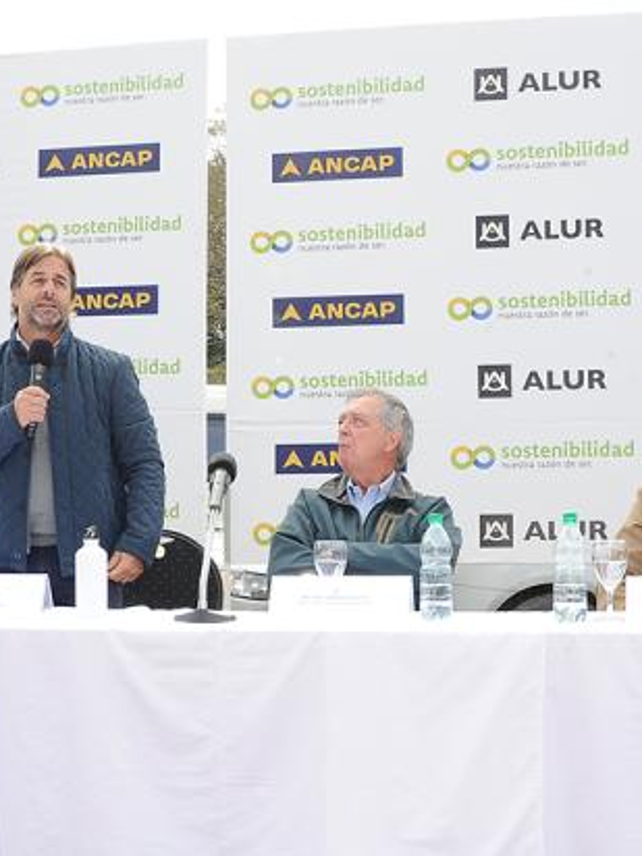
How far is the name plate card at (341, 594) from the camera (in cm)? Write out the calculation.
Opposite edges: (269, 592), (414, 594)
Real size ≈ 28.7 cm
Size in pixels = √((414 − 269)² + (594 − 592)²) = 145 px
Focal length ≈ 1240 px
Distance from the camera = focal length × real size ÷ size in pixels = 1240 × 28.7 ÷ 145 = 245.4 cm
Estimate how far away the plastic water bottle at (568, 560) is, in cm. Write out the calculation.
Opposite edges: (570, 510), (570, 622)
Real size ≈ 21.5 cm
Size in pixels = 622 − 510 = 112 px
Distance from the camera = focal length × real size ÷ size in pixels = 1240 × 21.5 ÷ 112 = 238.0 cm
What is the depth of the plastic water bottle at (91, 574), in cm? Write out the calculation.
Opposite edges: (91, 526), (91, 612)
Real size ≈ 17.7 cm
Size in pixels = 612 − 526 = 86 px
Distance from the camera = focal length × real size ÷ size in pixels = 1240 × 17.7 ÷ 86 = 255.2 cm
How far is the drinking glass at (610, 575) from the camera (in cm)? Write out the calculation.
Opposite edges: (609, 538), (609, 612)
Real size ≈ 15.1 cm
Size in pixels = 612 − 538 = 74 px
Distance from the camera = focal length × real size ÷ size in pixels = 1240 × 15.1 ÷ 74 = 253.0 cm
